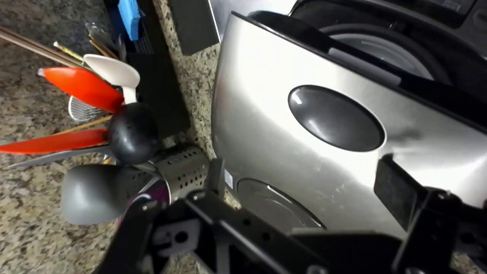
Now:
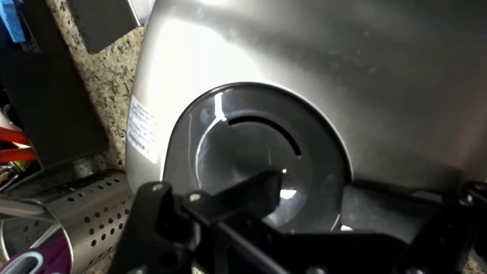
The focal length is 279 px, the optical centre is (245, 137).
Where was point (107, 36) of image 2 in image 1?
[198, 44]
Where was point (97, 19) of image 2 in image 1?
[193, 30]
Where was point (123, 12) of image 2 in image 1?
[213, 27]
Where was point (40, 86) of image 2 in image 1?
[153, 80]
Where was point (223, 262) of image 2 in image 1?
on the gripper
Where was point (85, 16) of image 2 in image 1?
[184, 26]
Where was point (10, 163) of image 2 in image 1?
hidden
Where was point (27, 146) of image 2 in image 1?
hidden
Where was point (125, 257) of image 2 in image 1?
on the gripper
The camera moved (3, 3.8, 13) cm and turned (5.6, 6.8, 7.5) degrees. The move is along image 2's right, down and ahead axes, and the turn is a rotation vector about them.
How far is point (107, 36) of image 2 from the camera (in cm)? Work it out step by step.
In image 1: (198, 44)
Lens distortion: small
Corrected for the turn = (198, 44) rotated by (-5.6, -6.8, -7.5) degrees = (155, 80)
Shift in x = 155 - 107 = 48 px
Pixels from centre = 155 - 245 = -90 px
Depth = (focal length * move right - pixels from centre * move ahead) / shift = (279 * 3 - (-90) * 13) / 48 = (837 - (-1170)) / 48 = 2007 / 48 = 41.8 cm
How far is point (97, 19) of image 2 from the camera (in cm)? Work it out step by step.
In image 1: (193, 30)
Lens distortion: small
Corrected for the turn = (193, 30) rotated by (-5.6, -6.8, -7.5) degrees = (148, 67)
Shift in x = 148 - 97 = 51 px
Pixels from centre = 148 - 245 = -97 px
Depth = (focal length * move right - pixels from centre * move ahead) / shift = (279 * 3 - (-97) * 13) / 51 = (837 - (-1261)) / 51 = 2098 / 51 = 41.1 cm
